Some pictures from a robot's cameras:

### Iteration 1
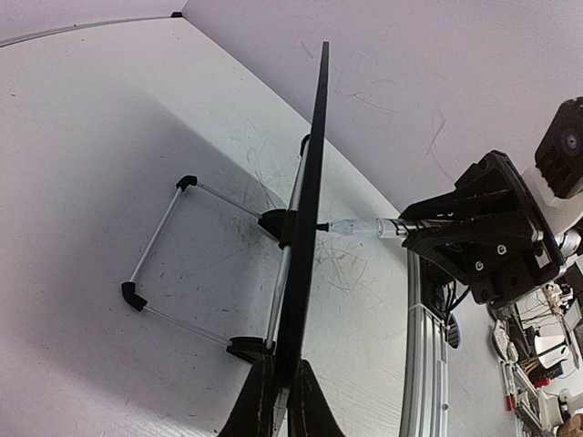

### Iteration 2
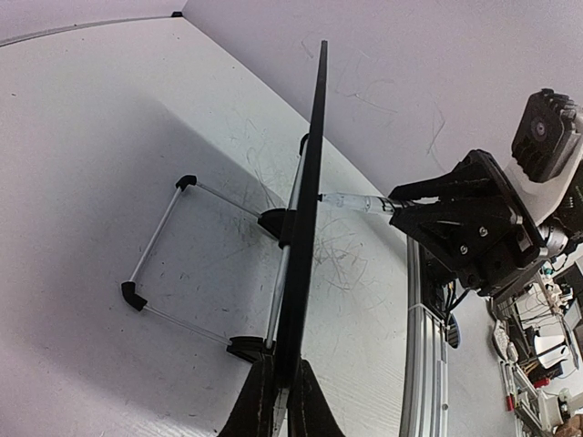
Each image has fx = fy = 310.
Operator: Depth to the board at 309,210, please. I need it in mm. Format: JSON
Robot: {"answer_mm": 90}
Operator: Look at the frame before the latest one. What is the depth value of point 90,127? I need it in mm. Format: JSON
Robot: {"answer_mm": 287}
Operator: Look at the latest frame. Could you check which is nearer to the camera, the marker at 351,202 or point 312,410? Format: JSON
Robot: {"answer": "point 312,410"}
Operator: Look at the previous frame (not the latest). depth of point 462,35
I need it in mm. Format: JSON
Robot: {"answer_mm": 483}
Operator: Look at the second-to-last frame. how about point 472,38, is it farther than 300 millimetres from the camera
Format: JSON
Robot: {"answer": true}
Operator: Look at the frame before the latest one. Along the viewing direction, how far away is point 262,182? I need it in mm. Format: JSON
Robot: {"answer_mm": 425}
